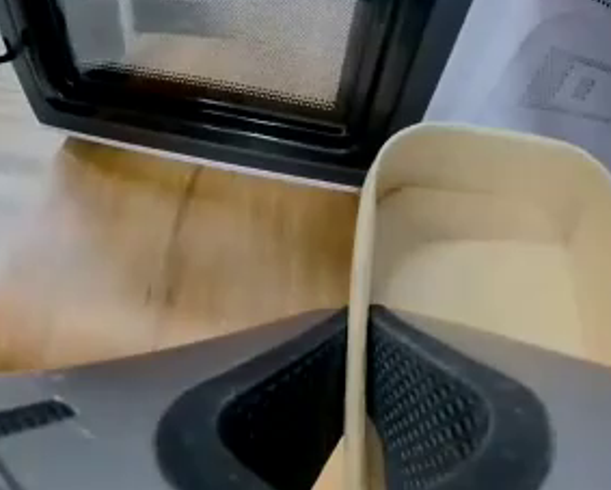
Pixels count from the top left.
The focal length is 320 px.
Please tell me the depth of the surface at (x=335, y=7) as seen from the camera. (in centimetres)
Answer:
14.8 centimetres or so.
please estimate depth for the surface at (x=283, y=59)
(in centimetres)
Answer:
Looks like 18.5 centimetres.
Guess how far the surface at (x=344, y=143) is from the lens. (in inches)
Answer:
The depth is 8.8 inches.
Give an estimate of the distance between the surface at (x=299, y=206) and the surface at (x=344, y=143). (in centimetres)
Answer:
It comes to 6.0 centimetres.
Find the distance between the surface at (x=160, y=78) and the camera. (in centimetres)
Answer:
21.4 centimetres from the camera.
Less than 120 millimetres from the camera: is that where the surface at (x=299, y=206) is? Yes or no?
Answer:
No.
